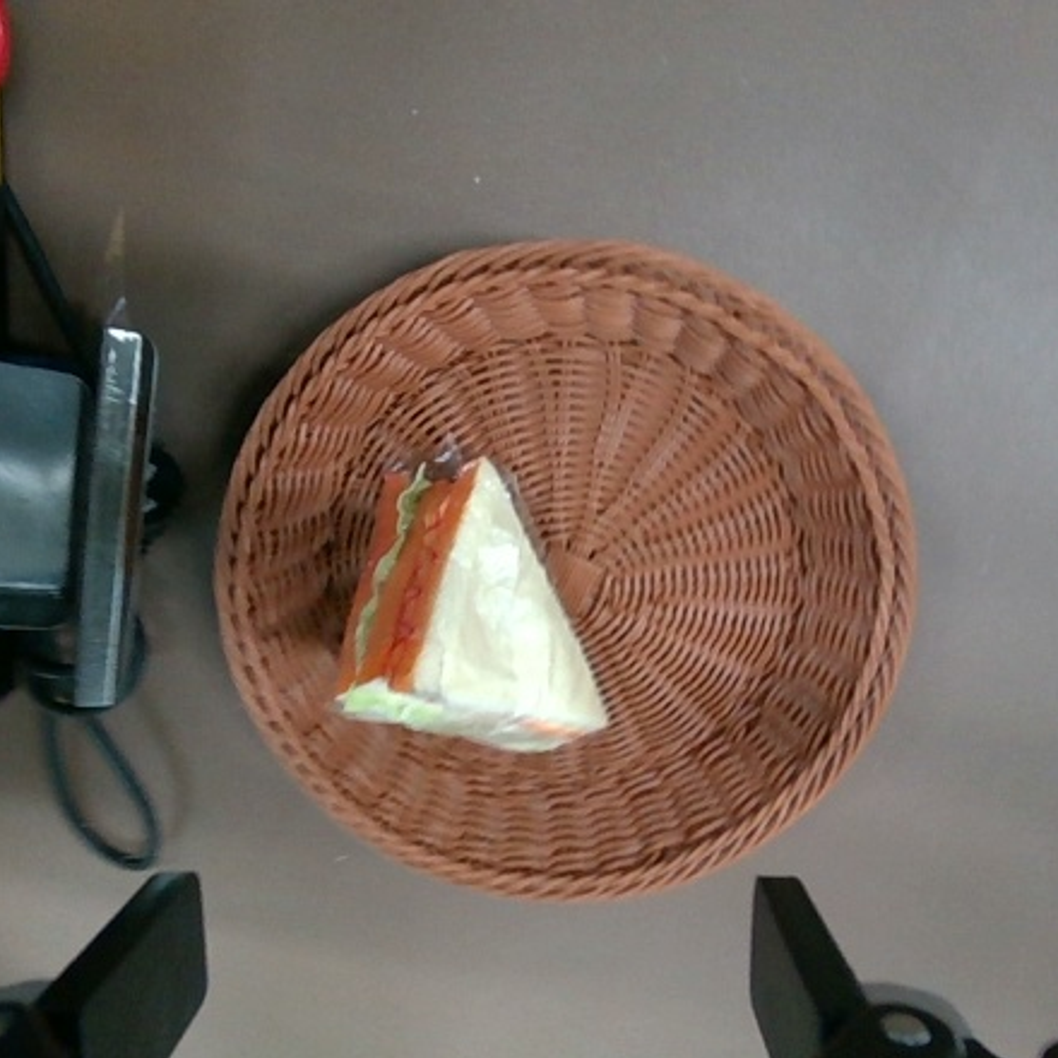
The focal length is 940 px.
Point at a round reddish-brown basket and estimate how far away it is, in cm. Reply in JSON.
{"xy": [700, 458], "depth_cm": 40.8}
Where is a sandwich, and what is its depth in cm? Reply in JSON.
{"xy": [460, 638], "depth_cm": 34.1}
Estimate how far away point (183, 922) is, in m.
0.141
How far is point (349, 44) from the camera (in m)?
0.369
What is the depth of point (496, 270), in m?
0.347
